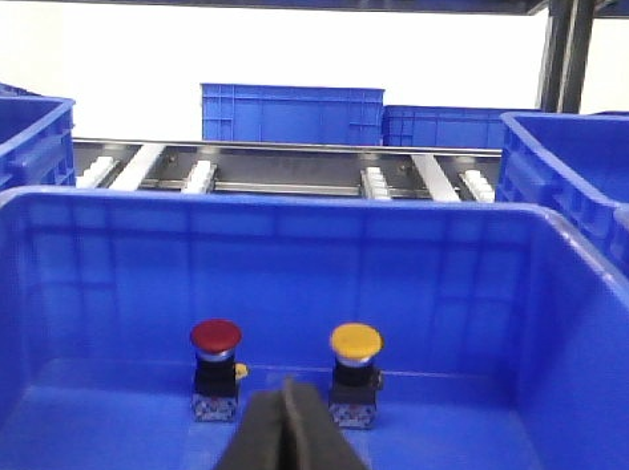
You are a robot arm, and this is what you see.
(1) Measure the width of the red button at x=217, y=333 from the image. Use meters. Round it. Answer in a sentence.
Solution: The span of the red button at x=217, y=333 from edge to edge is 0.04 m.
